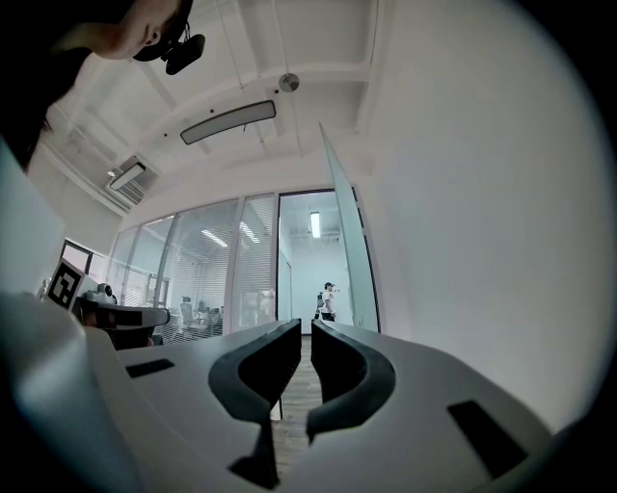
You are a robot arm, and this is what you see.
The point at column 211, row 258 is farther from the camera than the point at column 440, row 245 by 67 centimetres.
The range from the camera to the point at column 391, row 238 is 134 centimetres.
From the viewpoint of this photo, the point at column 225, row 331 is 114 centimetres away.
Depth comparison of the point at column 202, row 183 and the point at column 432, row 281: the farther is the point at column 202, row 183.
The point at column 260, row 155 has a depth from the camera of 201 centimetres.
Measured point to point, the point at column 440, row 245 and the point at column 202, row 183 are 297 centimetres apart.
